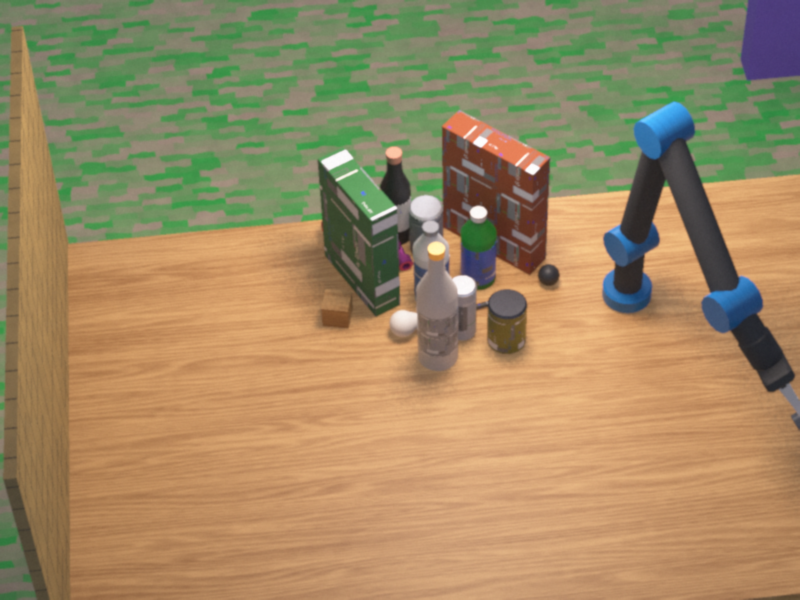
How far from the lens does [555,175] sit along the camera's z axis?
5597 millimetres

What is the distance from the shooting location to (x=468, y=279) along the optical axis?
395.6 centimetres

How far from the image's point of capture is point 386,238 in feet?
12.895

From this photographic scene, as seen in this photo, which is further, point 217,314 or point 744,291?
point 217,314

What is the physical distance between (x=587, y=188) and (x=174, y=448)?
198.8cm

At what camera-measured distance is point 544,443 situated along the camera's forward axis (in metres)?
3.871

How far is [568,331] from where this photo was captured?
404.2 cm

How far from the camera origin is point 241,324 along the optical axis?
4.073 m

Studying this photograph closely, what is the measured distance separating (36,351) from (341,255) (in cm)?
76.1

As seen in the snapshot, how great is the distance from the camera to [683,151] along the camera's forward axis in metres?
3.665

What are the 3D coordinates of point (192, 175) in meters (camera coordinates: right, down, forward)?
(-0.549, -0.329, 5.629)

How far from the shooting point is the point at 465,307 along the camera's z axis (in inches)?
155.73

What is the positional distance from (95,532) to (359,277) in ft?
2.330

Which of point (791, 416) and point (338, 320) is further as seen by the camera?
point (338, 320)

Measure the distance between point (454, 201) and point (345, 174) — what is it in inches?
11.26

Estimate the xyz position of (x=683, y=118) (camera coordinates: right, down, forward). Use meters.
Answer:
(0.488, -0.313, 3.667)
